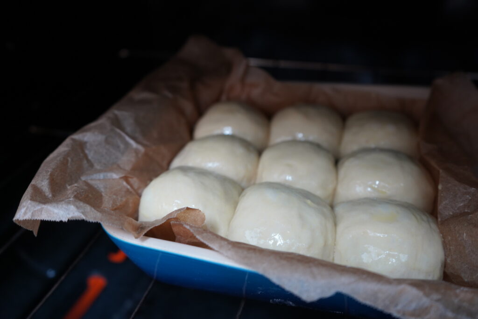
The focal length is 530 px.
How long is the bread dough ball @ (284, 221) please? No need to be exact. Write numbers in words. Three inches.
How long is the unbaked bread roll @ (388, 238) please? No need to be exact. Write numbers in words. Three inches.
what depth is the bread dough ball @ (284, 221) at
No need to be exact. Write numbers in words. Fourteen inches.
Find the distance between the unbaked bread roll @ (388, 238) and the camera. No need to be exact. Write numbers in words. Fourteen inches.
